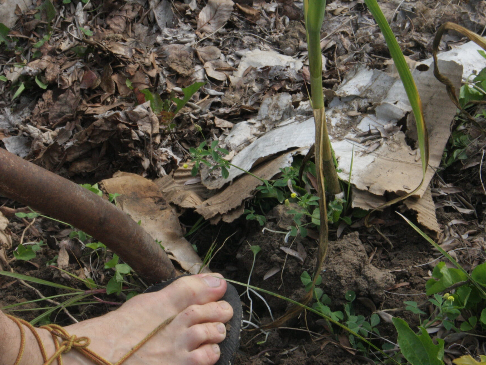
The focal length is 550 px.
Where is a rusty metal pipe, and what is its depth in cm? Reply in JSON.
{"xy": [54, 199], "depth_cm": 54.8}
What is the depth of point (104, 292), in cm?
65.4
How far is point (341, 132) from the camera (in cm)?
71.9
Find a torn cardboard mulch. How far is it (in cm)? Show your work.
Pixel: (349, 136)
Edges: (159, 185), (452, 117)
Span in pixels = sqrt((452 - 159)^2 + (185 - 117)^2) = 301 px
Real span: about 38.5 cm
Distance from the camera = focal length * real span / span in pixels = 550 * 38.5 / 301 = 70.3 cm
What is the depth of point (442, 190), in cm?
65.8
